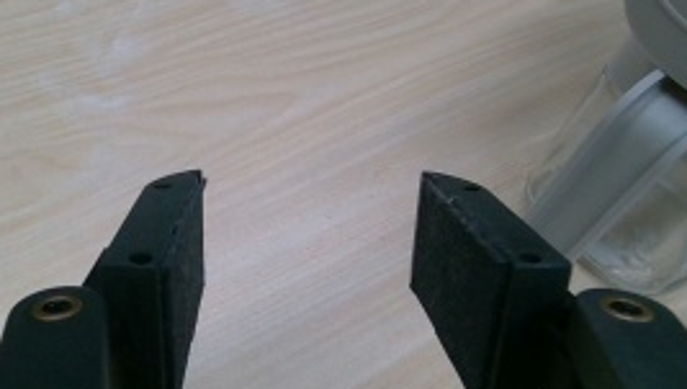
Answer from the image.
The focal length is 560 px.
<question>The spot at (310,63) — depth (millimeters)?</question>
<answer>293</answer>
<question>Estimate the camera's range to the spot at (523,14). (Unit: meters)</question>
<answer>0.360</answer>
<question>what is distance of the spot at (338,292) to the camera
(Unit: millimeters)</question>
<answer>210</answer>
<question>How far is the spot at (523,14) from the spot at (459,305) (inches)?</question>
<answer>12.0</answer>
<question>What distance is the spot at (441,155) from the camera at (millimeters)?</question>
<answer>267</answer>
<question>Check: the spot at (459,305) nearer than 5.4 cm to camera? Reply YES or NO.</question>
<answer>NO.</answer>
